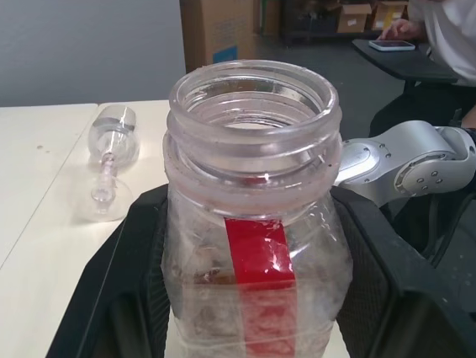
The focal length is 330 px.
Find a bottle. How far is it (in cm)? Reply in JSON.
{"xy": [257, 264], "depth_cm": 6.5}
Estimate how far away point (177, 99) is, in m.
0.071
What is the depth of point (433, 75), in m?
0.844
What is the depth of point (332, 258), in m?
0.069
